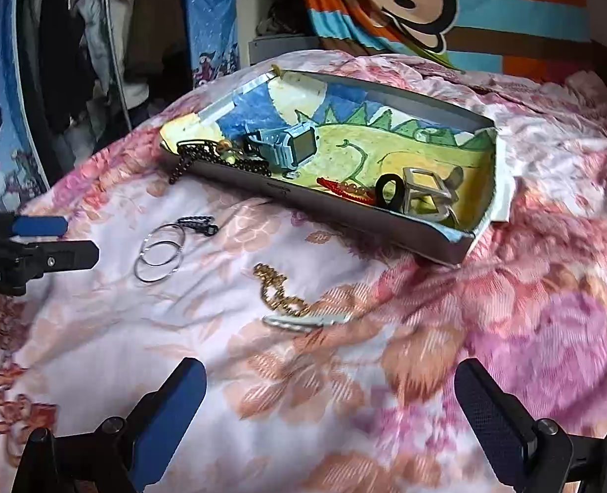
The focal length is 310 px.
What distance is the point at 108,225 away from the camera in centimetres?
26.7

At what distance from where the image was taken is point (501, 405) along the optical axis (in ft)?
0.21

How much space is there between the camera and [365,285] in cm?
21.9

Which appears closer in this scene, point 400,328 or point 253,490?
point 253,490

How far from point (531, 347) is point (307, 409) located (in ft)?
0.45

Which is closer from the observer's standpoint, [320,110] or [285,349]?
[285,349]

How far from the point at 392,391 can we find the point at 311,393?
1.52 inches

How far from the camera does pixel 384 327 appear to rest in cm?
16.4

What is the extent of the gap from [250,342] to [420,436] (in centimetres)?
11.7

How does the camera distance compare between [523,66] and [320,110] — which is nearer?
[320,110]

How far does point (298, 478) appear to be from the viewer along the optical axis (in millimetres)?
105

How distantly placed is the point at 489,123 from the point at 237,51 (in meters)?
1.33

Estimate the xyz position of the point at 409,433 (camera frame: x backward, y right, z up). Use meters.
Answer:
(-0.120, 0.050, -0.090)

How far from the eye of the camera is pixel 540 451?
4.5 centimetres

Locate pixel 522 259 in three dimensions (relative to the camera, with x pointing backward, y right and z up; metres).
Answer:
(-0.185, 0.164, -0.006)

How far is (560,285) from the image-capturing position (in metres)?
0.16

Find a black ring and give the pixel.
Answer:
[386, 191]

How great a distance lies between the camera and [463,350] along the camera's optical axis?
0.14 m

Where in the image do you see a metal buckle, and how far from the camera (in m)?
(426, 193), 0.214 m
